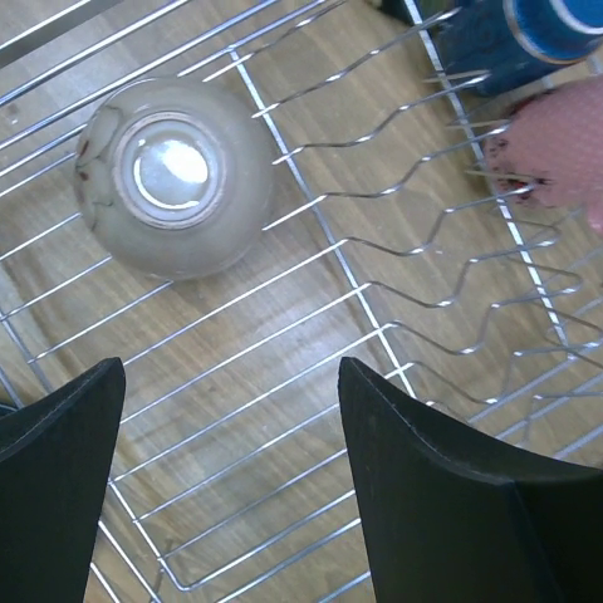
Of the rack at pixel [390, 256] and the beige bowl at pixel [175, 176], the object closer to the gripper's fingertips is the beige bowl.
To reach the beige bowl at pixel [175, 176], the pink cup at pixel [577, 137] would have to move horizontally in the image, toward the left.
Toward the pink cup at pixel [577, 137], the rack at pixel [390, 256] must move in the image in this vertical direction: up.
